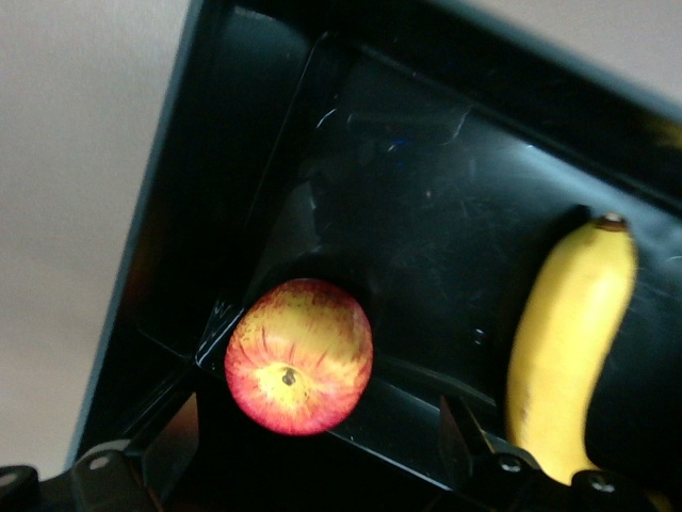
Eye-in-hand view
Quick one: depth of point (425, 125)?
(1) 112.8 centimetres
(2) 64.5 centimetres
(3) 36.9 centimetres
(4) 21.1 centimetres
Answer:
(4)
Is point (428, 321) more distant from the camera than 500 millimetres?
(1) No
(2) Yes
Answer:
(1)
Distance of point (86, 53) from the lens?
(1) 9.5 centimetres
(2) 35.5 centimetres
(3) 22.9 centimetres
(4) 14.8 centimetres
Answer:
(3)
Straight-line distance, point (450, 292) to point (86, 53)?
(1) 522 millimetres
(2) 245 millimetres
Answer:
(2)
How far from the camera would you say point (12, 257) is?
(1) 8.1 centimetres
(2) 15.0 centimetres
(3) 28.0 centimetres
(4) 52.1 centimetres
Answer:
(3)
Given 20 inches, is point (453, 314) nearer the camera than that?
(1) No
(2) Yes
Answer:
(2)
